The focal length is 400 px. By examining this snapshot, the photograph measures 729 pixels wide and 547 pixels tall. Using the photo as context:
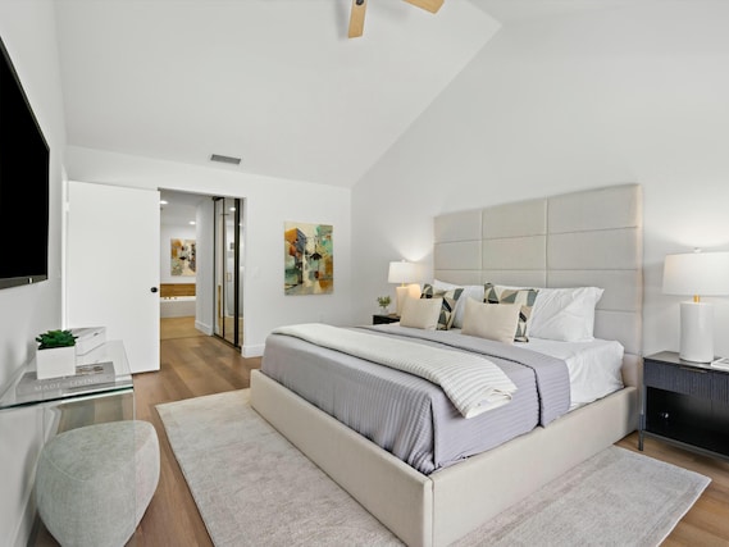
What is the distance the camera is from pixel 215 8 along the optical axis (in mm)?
3103

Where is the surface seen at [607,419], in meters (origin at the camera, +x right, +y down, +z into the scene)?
(1.58, 0.95, 2.51)

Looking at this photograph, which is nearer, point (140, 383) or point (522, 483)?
point (522, 483)

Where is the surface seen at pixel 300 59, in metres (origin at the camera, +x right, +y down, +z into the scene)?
(-0.59, -2.00, 3.73)

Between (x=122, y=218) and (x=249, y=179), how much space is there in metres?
1.53

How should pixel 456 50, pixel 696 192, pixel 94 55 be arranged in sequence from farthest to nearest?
pixel 456 50 → pixel 94 55 → pixel 696 192

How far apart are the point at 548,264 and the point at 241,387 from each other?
3108 mm

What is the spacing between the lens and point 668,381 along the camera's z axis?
7.76 ft

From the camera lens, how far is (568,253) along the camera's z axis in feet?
10.6

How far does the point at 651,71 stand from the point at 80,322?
5.50 meters

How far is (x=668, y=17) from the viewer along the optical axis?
266 cm

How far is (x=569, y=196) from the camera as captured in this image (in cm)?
322

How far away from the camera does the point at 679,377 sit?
7.59 feet

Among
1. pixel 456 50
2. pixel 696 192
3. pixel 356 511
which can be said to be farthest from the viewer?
pixel 456 50

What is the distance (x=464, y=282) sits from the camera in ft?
13.6

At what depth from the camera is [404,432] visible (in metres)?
1.76

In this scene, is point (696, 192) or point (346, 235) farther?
point (346, 235)

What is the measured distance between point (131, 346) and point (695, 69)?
18.2ft

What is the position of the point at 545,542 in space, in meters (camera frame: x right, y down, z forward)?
(0.77, 1.15, 1.66)

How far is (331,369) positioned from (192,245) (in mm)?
8930

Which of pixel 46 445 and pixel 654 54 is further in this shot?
pixel 654 54

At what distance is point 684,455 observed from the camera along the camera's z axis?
2438mm

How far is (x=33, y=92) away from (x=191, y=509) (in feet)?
7.53
